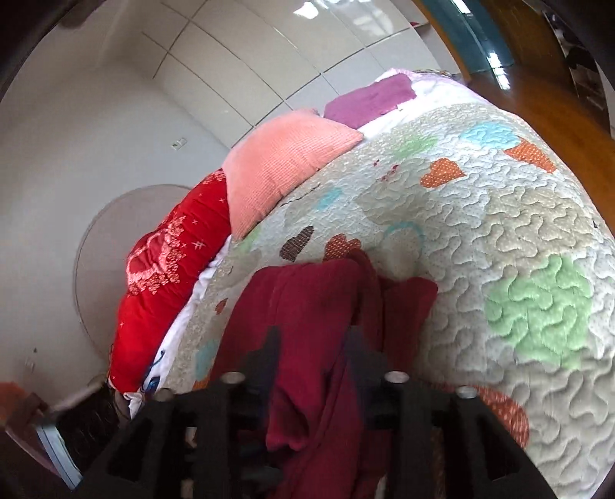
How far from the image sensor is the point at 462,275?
0.537 feet

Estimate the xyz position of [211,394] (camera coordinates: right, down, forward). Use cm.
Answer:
(-3.3, 4.1, 6.8)

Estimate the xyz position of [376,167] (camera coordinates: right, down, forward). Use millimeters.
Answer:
(116, -181, 367)

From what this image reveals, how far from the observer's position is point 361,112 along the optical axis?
606mm

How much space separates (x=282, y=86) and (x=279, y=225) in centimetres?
179.9

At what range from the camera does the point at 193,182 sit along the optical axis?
187.3 cm

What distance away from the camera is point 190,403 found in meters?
0.07

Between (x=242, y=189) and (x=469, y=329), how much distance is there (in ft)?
1.93

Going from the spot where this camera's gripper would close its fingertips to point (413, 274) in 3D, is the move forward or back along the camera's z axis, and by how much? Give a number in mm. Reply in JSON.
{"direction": "forward", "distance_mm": 71}

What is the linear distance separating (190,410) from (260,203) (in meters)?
0.57

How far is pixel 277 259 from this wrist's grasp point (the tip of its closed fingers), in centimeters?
30.2

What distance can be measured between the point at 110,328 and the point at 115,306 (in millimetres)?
152

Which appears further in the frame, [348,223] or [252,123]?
[252,123]

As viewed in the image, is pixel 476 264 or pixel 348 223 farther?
pixel 348 223

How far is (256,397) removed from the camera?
7.6cm

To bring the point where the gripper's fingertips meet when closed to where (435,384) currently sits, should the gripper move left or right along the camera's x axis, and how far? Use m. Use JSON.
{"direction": "right", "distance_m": 0.085}

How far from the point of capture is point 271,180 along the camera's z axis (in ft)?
1.82

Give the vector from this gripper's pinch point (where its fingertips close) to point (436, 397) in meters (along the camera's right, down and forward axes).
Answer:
(0.044, 0.008, -0.063)

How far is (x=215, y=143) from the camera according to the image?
6.812 ft

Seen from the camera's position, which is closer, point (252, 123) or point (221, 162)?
point (252, 123)

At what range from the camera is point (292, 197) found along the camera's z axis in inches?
21.89

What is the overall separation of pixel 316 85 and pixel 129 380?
2.18 metres

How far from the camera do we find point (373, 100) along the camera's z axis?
60.4 centimetres

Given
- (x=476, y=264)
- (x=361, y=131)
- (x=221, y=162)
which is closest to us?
(x=476, y=264)

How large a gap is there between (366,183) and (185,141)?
2.32m

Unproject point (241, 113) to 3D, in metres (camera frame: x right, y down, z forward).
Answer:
(-0.637, -1.487, 1.784)

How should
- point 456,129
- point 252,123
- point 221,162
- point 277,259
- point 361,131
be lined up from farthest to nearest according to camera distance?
1. point 221,162
2. point 252,123
3. point 361,131
4. point 277,259
5. point 456,129
